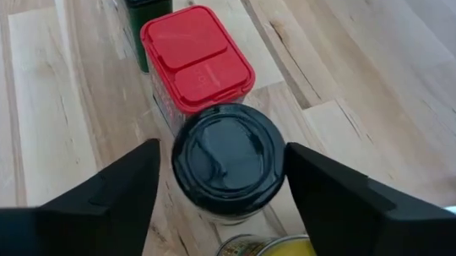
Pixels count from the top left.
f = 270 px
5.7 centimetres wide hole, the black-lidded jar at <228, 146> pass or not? yes
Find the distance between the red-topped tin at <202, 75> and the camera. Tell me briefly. Roughly 14.6 centimetres.
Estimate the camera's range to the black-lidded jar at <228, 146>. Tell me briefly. Roughly 10.4 centimetres.
